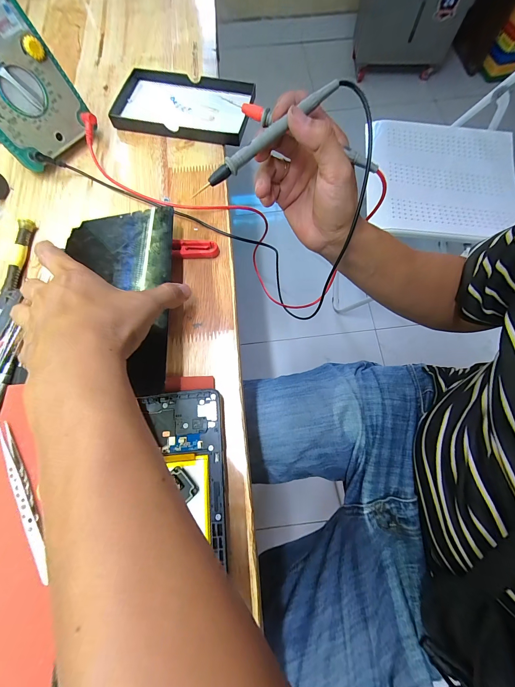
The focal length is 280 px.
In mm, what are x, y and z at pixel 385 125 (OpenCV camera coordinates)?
(354, -602, 758)

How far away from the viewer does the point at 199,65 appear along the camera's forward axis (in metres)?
0.441

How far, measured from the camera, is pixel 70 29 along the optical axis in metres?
0.461

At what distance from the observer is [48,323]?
169mm

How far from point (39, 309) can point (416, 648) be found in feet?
1.741

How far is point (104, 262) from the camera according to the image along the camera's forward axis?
28.1 centimetres

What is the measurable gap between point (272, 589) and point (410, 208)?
0.841 meters

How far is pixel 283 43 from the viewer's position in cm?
165.9

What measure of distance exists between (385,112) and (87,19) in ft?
4.716

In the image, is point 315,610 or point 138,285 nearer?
point 138,285

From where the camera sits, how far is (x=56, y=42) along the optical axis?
45.5 cm

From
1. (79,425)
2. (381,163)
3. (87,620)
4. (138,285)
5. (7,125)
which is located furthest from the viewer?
(381,163)

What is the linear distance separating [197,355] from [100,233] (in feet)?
0.561

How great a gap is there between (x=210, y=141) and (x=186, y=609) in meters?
0.453

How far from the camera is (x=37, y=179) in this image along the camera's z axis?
35.2 centimetres

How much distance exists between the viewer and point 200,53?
43.8cm

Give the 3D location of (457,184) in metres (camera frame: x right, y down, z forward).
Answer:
(0.540, -0.431, 0.741)

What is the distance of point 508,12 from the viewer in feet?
4.929

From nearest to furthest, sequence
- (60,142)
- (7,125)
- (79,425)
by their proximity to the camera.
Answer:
(79,425)
(7,125)
(60,142)

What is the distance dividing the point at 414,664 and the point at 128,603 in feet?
1.452

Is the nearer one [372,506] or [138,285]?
[138,285]

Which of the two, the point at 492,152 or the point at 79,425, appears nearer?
the point at 79,425

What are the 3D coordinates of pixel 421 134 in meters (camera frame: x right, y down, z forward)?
(0.465, -0.593, 0.779)
